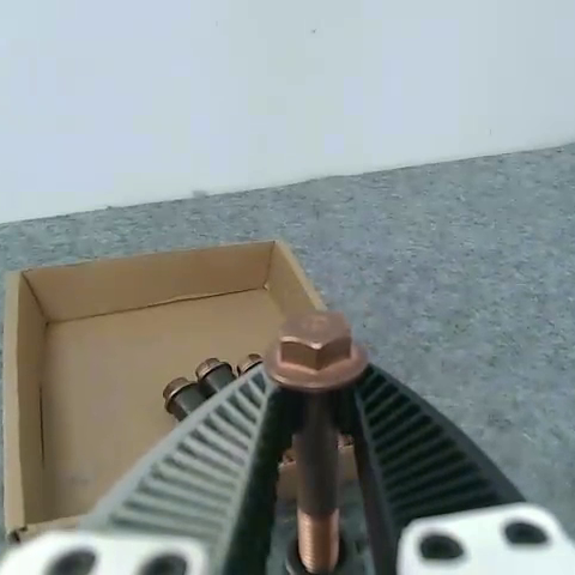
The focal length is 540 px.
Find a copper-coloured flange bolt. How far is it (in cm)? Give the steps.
Pixel: (183, 398)
Edges: (166, 409), (195, 385)
Apparent size = √((195 − 166)² + (409 − 385)²) = 38 px
True size ≈ 1.8 cm
Depth = focal length × true size ÷ apparent size = 540 × 1.8 ÷ 38 = 25.6 cm
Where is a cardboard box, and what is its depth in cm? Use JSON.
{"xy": [101, 332], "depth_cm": 30.3}
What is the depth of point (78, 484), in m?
0.235
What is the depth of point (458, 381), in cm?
31.7
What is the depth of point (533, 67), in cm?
55.3
